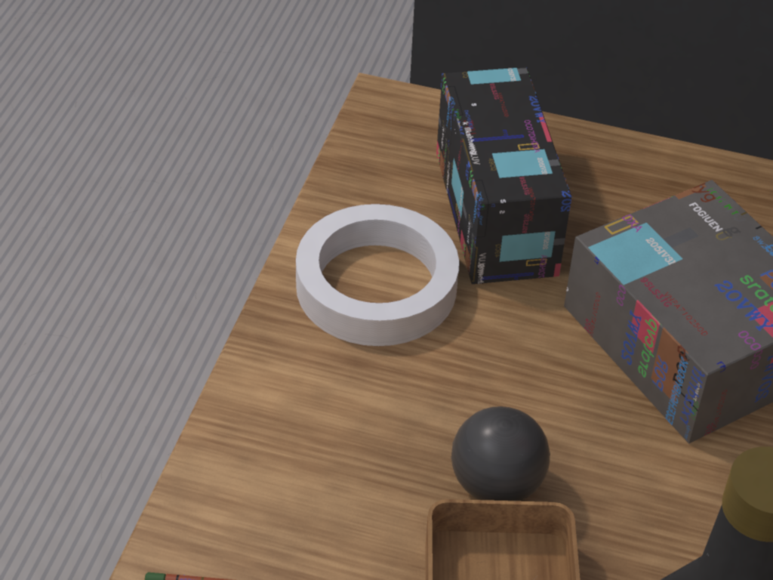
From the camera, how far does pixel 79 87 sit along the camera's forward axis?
7.802ft

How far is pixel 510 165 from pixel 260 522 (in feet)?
0.929

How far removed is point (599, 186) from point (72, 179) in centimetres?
126.8

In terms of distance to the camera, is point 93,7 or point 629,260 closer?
point 629,260

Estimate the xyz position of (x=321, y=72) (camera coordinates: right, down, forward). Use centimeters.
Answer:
(-9.8, -33.1, 242.3)

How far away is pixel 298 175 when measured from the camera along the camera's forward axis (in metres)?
2.260

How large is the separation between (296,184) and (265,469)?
1.333m

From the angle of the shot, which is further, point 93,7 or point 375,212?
point 93,7

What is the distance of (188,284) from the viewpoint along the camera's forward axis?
2.107m

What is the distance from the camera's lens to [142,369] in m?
2.002

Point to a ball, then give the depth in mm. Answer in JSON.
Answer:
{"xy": [500, 455], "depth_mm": 889}

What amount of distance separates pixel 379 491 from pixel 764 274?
27.0cm

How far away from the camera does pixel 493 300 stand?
40.97 inches

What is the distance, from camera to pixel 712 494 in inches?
36.94

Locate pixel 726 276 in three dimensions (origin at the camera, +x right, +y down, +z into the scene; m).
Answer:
(0.207, -0.008, 0.972)

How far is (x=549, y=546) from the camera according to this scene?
905 millimetres

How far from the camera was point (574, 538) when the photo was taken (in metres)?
0.876
